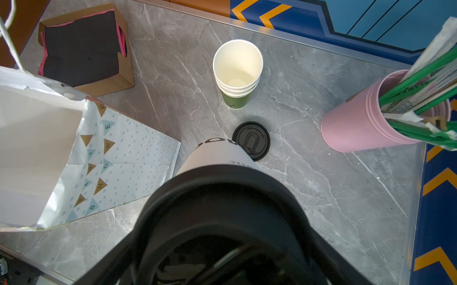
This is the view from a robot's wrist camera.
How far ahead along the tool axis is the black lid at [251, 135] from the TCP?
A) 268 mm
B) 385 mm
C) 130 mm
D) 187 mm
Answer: A
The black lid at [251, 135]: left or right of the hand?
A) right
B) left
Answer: A
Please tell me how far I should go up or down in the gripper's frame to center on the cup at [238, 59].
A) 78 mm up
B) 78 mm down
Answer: A
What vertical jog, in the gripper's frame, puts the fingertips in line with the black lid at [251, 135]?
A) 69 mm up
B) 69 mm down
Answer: B
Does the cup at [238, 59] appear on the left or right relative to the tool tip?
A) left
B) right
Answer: B
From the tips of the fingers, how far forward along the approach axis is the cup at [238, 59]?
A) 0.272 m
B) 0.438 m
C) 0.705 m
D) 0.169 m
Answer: A
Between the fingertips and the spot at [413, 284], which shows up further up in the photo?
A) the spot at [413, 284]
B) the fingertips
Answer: B
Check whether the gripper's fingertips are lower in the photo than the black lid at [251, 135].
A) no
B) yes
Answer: B
